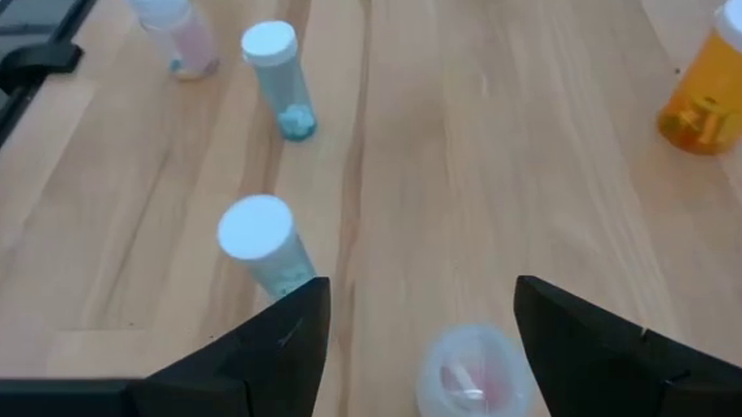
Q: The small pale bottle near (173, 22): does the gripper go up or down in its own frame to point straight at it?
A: It's up.
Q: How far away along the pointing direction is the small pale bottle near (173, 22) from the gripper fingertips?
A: Roughly 7.0 inches ahead of the tips.
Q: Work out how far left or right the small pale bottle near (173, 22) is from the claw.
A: It's 5.3 inches left.
